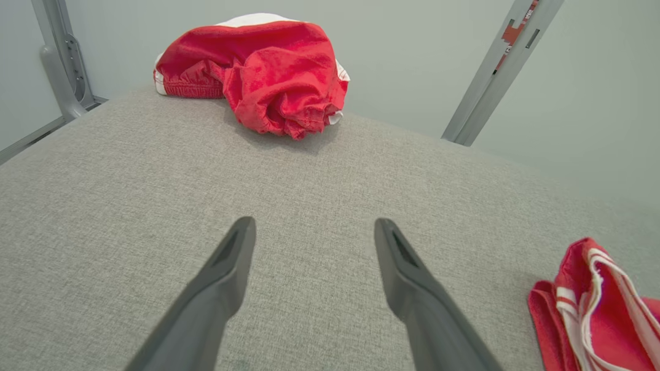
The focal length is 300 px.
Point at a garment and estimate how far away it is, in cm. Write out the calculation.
Position in the image: (258, 60)
Edge pixels: (166, 50), (346, 92)
Apparent size = sqrt((346 - 166)**2 + (92 - 50)**2) = 185 px
Actual size ~ 20.9 cm
Distance from the camera = focal length * actual size / apparent size = 300 * 20.9 / 185 = 33.9 cm
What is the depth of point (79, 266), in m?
0.188
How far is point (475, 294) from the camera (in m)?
0.221
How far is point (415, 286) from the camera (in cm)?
7.3
